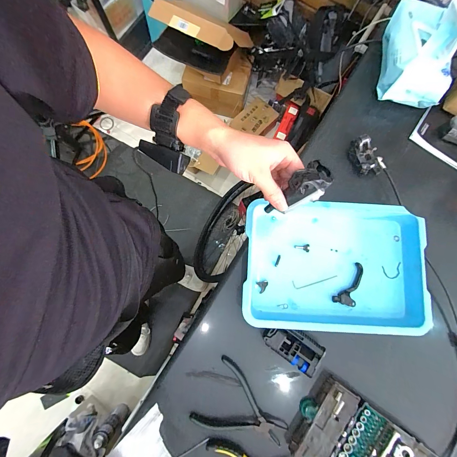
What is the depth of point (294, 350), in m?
0.415
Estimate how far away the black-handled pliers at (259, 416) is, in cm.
41.6
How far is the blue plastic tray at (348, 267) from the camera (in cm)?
44.7
